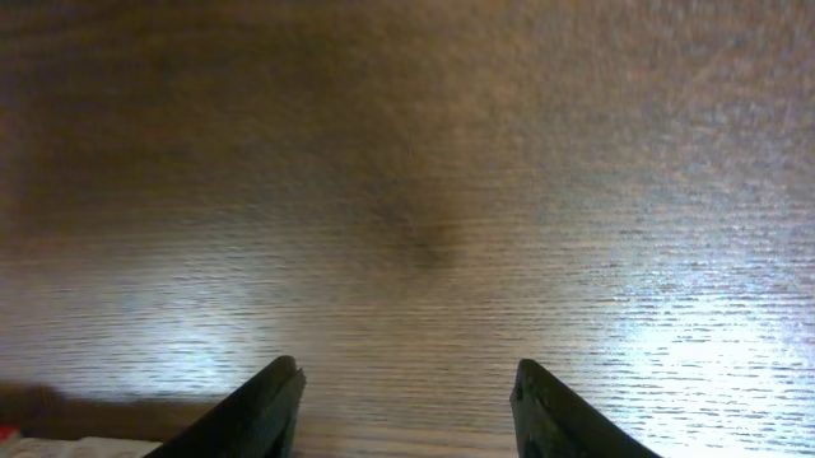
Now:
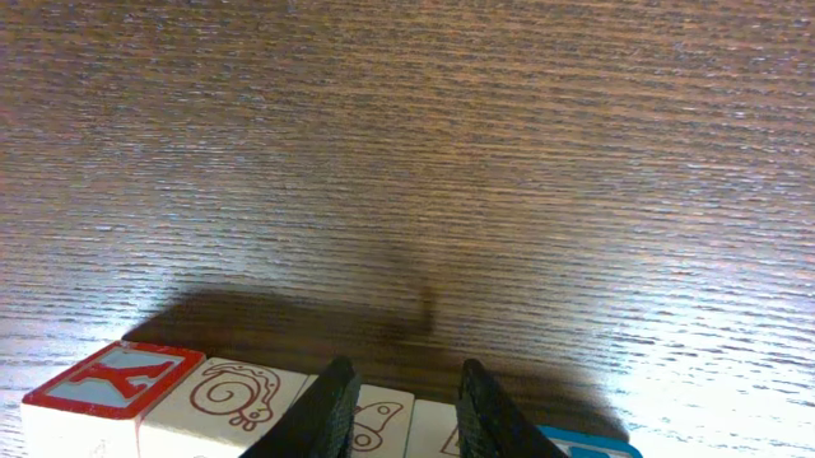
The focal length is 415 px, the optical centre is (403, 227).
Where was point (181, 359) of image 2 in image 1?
out of view
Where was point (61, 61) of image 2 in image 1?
out of view
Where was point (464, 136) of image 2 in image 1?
[111, 282]
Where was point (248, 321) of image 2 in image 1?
[35, 413]
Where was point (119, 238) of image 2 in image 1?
out of view
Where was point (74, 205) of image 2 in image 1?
out of view
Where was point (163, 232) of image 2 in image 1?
out of view
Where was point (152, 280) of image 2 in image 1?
out of view
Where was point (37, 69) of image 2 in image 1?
out of view
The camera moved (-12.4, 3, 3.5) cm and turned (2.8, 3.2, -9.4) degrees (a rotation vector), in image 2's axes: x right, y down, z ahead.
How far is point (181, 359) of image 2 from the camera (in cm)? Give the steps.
Match in image 1: out of view, so can't triangulate
Depth ≈ 11.6 cm
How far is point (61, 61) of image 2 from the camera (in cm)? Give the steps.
Match in image 1: out of view, so can't triangulate
Depth ≈ 10.7 cm
